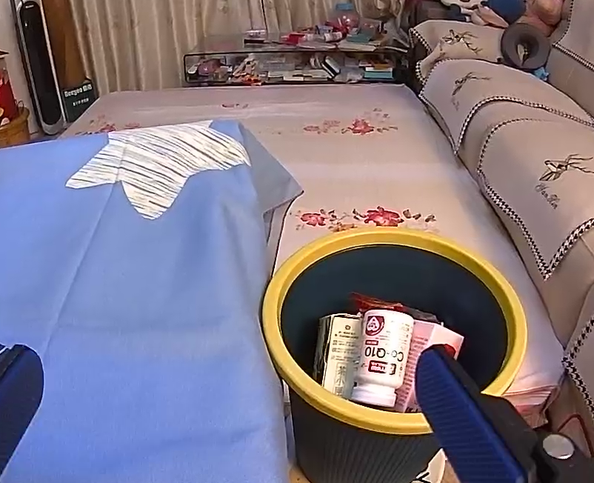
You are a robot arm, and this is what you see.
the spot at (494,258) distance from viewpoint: 1.18 m
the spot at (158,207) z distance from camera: 0.42 m
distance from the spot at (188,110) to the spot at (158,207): 1.86 m
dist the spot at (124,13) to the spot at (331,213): 2.10 m
